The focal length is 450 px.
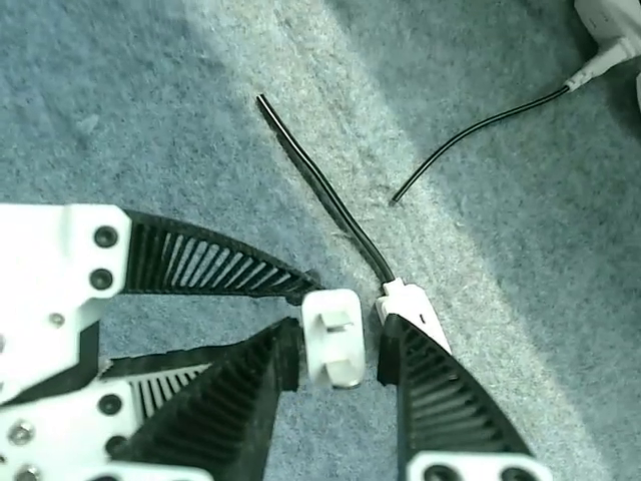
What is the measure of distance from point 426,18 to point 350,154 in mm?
90

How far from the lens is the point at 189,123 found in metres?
0.25

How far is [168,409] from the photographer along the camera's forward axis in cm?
8.5

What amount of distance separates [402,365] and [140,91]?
21.0 centimetres

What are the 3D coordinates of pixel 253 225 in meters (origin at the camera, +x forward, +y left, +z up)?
(0.257, 0.045, 0.009)

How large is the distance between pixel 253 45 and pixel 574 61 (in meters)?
0.20

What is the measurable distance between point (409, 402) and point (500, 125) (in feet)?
0.74

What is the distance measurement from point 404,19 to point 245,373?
23.3cm

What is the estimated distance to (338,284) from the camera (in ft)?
0.88

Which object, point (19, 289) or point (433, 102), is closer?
point (19, 289)

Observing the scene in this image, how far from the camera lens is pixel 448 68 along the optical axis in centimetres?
26.8

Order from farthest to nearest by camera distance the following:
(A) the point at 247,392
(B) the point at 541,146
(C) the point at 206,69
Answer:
1. (B) the point at 541,146
2. (C) the point at 206,69
3. (A) the point at 247,392

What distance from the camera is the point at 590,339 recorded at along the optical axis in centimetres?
30.1

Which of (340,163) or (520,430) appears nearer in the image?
(340,163)

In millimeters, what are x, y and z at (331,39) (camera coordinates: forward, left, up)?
(255, 1, 114)

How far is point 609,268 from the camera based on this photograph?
0.978ft

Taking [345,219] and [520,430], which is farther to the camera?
[520,430]

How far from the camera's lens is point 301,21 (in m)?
0.25

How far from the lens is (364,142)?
263mm

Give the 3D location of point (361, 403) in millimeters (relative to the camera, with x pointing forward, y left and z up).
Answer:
(279, -18, -99)

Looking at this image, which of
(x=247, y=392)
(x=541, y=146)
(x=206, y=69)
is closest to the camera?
(x=247, y=392)

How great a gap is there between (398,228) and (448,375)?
174mm

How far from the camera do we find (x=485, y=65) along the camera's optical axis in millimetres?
271
